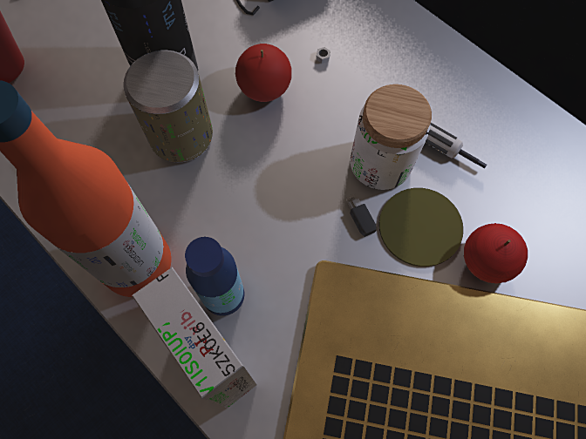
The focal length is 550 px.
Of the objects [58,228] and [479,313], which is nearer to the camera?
[58,228]

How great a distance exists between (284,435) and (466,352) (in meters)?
0.19

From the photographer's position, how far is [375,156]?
54.0 centimetres

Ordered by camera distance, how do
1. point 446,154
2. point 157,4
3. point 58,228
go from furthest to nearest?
point 446,154, point 157,4, point 58,228

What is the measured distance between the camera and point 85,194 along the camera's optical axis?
0.38 metres

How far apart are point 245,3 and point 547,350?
53.5cm

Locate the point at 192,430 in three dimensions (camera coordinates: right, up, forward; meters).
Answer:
(-0.231, -0.486, 1.254)

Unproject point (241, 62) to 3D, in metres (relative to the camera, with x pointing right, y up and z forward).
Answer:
(-0.058, 0.175, 0.608)

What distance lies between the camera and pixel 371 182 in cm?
59.1

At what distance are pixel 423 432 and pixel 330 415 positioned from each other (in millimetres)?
86

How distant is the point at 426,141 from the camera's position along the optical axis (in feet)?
2.02

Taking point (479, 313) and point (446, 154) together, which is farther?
point (446, 154)

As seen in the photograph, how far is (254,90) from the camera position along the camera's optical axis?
0.61 metres

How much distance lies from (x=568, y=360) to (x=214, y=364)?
356mm

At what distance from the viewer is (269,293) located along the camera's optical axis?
1.856 ft

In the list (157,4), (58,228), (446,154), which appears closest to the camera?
(58,228)

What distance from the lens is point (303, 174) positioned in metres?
0.61

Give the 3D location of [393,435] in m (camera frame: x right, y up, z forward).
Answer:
(0.092, -0.198, 0.505)

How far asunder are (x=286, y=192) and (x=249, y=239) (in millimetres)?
68

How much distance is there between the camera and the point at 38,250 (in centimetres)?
140.9

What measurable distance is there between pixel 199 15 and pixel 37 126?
42.8 cm

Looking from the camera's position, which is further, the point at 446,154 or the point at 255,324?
the point at 446,154

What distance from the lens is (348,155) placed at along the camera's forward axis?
62.4cm
